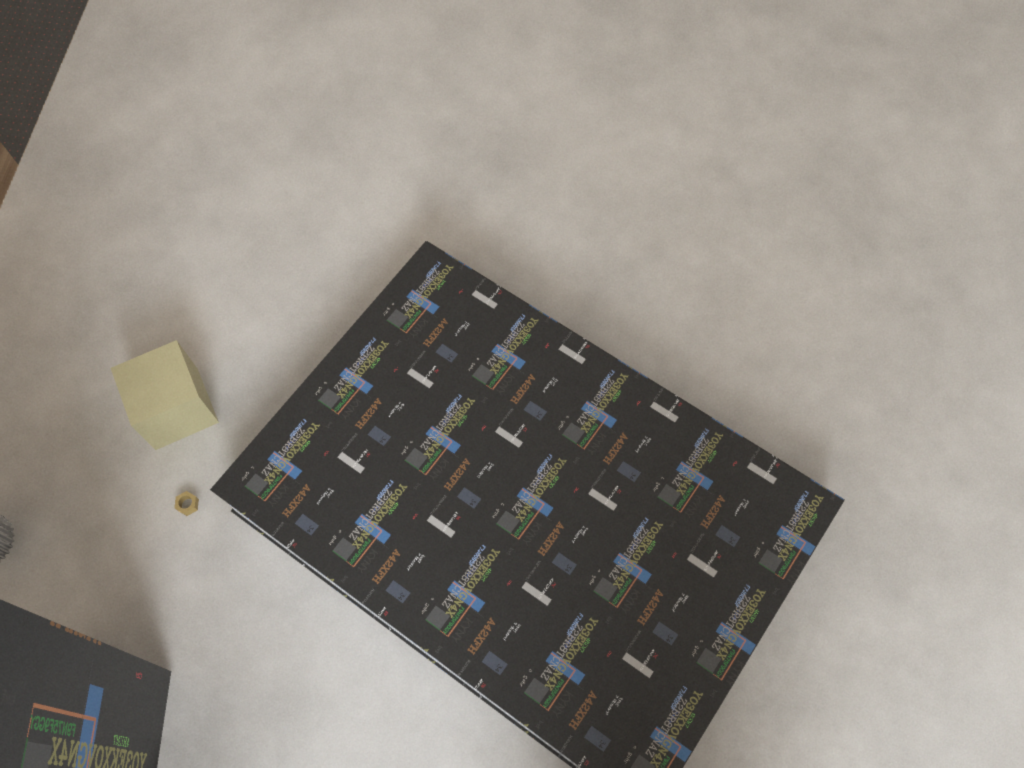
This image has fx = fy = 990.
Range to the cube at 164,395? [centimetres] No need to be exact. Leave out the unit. 46
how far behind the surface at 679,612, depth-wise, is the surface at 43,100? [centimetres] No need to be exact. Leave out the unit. 100
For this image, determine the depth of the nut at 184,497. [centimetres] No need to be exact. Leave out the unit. 47
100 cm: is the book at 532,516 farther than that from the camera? No.
